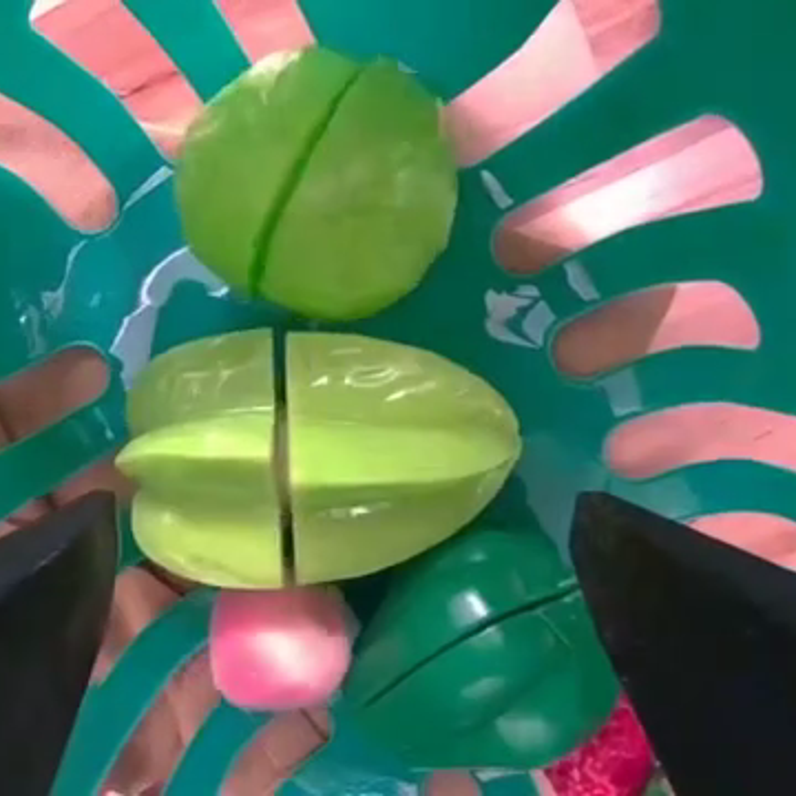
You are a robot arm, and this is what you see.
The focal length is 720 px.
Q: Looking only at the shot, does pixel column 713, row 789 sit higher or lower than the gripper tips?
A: lower
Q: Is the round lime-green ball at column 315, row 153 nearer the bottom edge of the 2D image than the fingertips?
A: no
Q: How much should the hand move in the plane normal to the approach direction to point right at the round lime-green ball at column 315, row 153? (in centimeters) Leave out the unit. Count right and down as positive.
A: [-0.7, -5.4]
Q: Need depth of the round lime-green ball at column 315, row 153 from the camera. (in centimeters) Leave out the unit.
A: 11.5
